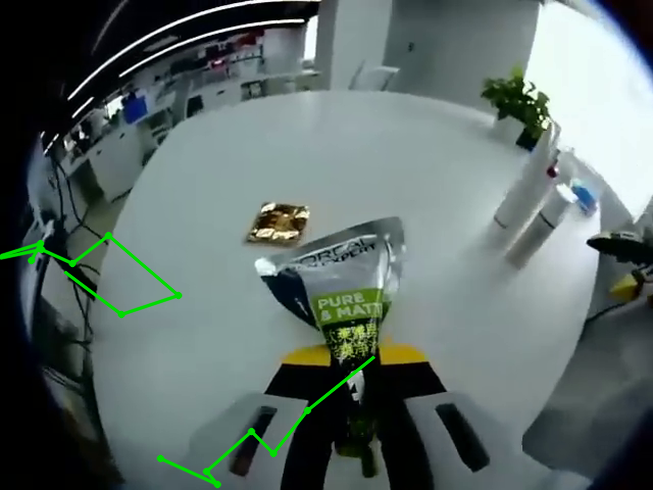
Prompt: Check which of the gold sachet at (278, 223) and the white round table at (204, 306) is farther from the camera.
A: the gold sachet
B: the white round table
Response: A: the gold sachet

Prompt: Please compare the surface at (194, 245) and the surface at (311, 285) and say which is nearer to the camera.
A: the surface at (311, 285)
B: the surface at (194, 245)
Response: A: the surface at (311, 285)

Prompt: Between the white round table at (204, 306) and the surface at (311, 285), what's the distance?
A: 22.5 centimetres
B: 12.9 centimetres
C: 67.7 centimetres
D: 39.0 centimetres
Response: B: 12.9 centimetres

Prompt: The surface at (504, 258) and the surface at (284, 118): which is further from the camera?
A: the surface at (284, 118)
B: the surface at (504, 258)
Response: A: the surface at (284, 118)

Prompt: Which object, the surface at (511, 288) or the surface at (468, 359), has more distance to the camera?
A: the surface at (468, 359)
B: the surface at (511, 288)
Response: B: the surface at (511, 288)

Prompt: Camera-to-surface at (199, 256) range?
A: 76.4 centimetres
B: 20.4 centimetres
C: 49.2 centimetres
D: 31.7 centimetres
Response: B: 20.4 centimetres

